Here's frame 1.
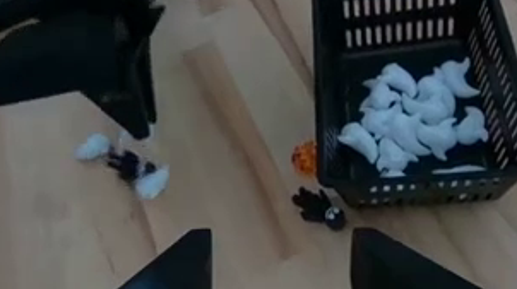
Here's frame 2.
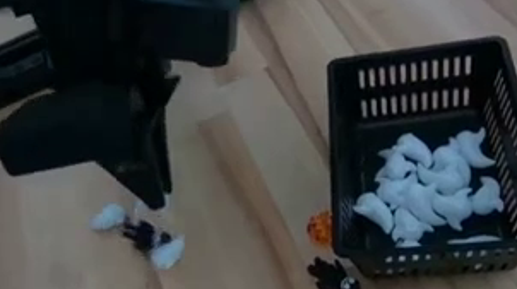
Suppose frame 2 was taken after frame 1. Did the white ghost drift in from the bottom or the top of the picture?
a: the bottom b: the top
b
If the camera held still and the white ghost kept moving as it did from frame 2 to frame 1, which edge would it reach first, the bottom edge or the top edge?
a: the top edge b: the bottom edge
a
